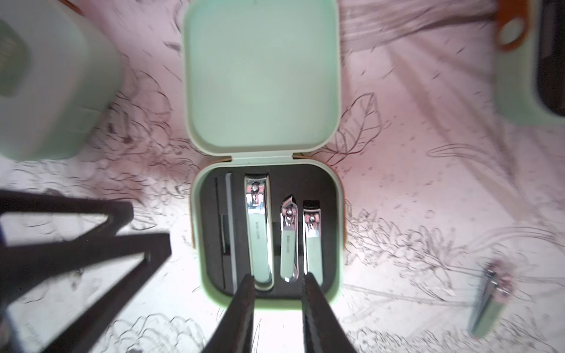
Q: Along whichever side is longest, how long is the small clipper at (259, 234)? (Unit: cm) Roughly is fine.
A: 8
Q: I'm curious how wide the small clipper at (259, 234) is. (Unit: cm) Roughly is fine.
A: 2
Q: What distance is the small clipper at (259, 234) from the camera at? (Unit: cm) Roughly is fine.
A: 15
